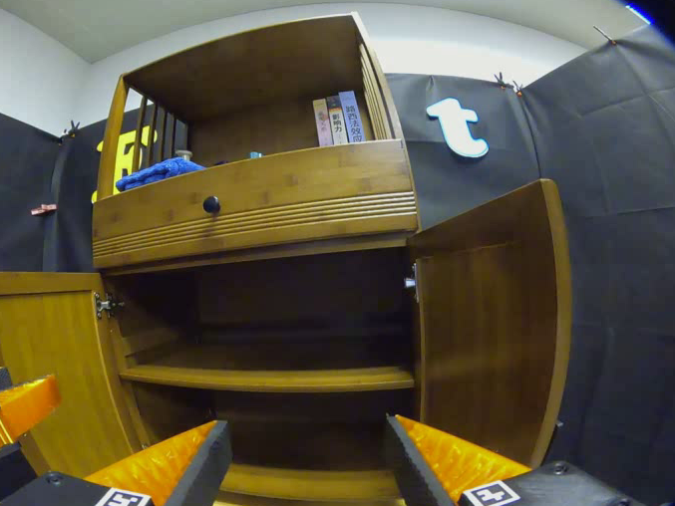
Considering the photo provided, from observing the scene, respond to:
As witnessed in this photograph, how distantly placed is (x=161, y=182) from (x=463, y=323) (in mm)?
493

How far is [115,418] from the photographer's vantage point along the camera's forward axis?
411mm

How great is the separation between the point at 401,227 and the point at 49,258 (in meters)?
1.236

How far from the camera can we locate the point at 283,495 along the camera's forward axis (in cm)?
43.9

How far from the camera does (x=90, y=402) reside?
366 mm

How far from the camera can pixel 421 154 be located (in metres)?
1.010

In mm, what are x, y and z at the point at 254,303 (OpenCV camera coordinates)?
(-225, 155, 837)

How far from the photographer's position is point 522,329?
165 millimetres

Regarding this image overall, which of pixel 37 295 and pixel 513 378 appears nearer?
pixel 513 378

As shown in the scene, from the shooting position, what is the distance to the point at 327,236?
1.405 feet

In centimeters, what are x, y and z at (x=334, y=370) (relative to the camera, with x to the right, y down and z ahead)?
(-0.2, 22.5, 50.8)

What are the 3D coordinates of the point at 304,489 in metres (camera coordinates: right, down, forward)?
(-0.048, 0.520, 0.458)

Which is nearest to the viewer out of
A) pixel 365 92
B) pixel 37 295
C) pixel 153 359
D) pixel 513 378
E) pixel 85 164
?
pixel 513 378

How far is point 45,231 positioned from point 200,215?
3.256 feet

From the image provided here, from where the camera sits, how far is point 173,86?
65.7 cm

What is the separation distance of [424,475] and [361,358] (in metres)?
0.502

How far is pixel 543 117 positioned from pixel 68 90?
2.233 meters

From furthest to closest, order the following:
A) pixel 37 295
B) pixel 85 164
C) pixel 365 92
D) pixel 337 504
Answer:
pixel 85 164 → pixel 365 92 → pixel 337 504 → pixel 37 295

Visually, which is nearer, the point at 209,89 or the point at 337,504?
the point at 337,504

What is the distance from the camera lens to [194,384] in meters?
0.462

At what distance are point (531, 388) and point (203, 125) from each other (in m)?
1.061

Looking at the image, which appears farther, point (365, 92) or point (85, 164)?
point (85, 164)

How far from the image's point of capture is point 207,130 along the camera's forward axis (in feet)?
2.872
